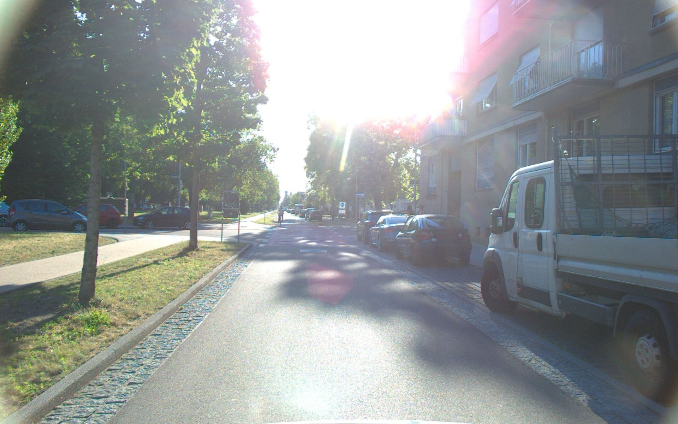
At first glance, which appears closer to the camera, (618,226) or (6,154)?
(618,226)

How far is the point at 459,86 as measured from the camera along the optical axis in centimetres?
2856

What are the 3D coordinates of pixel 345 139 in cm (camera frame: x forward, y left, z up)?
(5533, -13, 641)

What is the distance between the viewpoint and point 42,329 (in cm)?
670

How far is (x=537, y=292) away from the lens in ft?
24.3

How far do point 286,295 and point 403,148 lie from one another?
45.4 meters

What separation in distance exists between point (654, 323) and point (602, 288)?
1.45m

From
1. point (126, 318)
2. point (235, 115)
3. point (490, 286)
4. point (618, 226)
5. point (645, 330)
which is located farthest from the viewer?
point (235, 115)

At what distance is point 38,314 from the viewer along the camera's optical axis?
24.0 ft

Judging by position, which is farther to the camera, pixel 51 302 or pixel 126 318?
pixel 51 302

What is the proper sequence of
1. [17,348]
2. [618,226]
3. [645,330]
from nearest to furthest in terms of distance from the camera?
[645,330], [17,348], [618,226]

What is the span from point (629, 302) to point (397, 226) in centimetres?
1581

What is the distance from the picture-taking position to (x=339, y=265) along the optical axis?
1556 cm

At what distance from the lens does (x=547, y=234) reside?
6982 millimetres

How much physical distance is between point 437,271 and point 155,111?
9.17 meters

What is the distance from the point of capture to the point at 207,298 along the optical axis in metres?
9.76

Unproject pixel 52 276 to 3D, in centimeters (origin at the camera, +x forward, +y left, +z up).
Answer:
(1127, 578, -127)

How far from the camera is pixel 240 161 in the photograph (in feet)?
201

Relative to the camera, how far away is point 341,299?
9499 mm

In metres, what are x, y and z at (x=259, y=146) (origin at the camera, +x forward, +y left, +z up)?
(58.03, 8.68, 6.02)

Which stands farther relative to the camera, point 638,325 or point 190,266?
point 190,266

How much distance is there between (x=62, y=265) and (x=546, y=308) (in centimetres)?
1090

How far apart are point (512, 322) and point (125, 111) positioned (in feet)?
20.9
